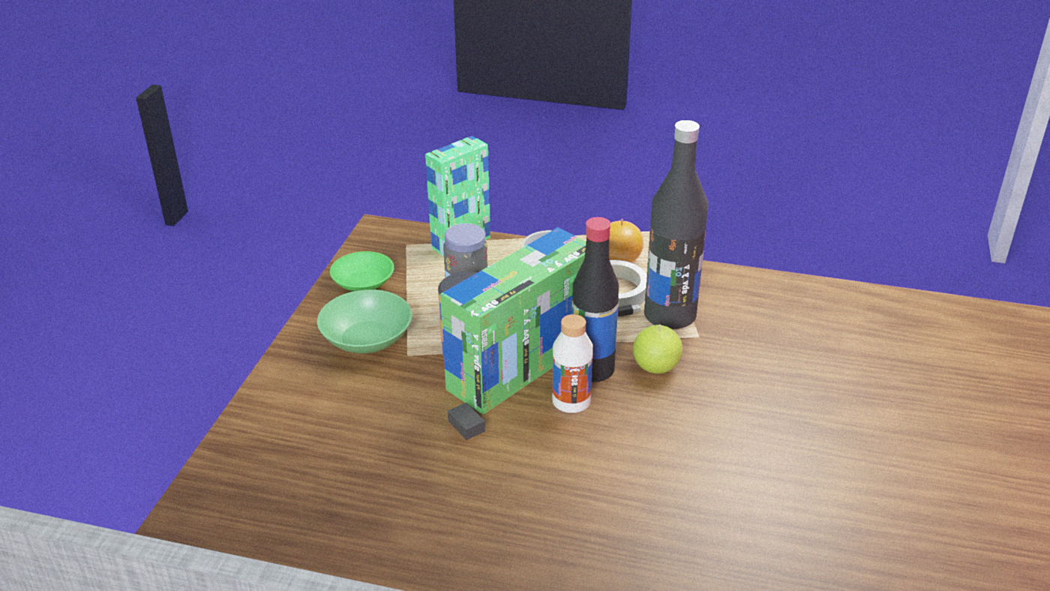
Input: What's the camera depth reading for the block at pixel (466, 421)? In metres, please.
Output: 1.38 meters
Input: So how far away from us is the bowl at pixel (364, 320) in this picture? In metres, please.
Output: 1.57 meters
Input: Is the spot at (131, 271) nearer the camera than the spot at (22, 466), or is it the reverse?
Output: The spot at (22, 466)
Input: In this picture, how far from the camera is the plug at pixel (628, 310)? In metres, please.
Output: 1.58 meters
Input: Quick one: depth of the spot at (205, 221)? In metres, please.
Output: 3.57 meters
